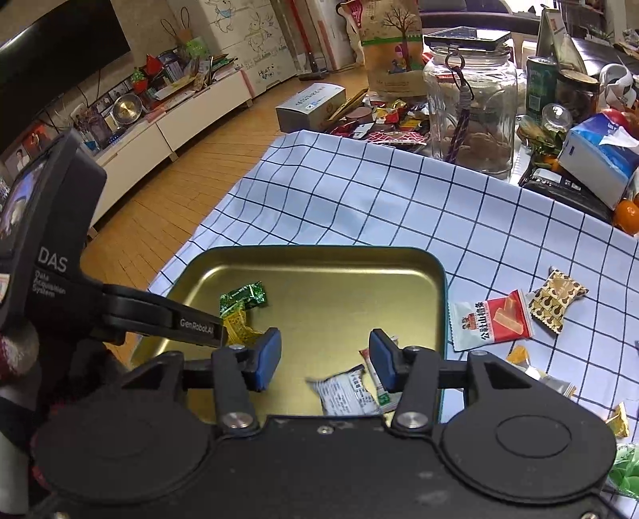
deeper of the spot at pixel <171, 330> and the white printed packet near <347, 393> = white printed packet near <347, 393>
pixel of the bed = No bed visible.
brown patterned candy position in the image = <557, 298>
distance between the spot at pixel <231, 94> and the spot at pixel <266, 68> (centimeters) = 51
